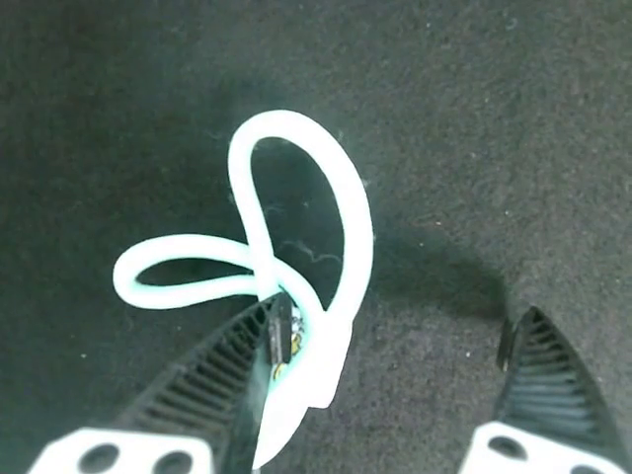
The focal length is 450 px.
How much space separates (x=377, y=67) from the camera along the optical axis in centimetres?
13.3

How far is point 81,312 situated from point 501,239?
0.140 metres

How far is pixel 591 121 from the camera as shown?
5.33 inches

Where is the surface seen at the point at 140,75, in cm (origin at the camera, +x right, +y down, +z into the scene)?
(-5.3, -4.8, 13.9)

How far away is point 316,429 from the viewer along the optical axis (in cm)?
15.2

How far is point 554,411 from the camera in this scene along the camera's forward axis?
82 millimetres

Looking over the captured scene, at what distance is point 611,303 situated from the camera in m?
0.142

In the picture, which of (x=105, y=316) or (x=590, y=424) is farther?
(x=105, y=316)

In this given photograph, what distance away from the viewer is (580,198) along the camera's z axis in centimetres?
13.8

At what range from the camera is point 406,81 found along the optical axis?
0.439ft

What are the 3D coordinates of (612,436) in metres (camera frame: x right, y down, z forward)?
(0.050, 0.035, 0.074)

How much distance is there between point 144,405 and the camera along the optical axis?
0.286 ft

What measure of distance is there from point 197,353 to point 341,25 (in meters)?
0.100

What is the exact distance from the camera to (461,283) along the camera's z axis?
0.144 m

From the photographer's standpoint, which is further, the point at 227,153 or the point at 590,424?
the point at 227,153

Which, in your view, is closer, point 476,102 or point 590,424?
point 590,424

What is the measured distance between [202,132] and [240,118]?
13 millimetres

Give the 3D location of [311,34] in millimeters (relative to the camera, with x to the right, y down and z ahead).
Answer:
(-1, -59, 134)

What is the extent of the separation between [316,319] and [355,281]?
1.6 centimetres

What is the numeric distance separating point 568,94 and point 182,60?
0.117 metres

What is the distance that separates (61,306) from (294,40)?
11.6cm
